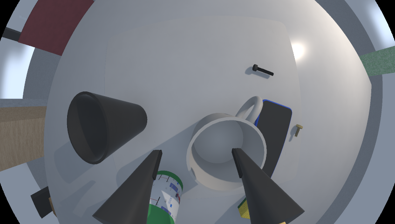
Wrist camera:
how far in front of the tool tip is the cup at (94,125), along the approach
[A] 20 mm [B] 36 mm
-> [B]
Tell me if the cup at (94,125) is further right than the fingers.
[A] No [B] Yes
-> [A]
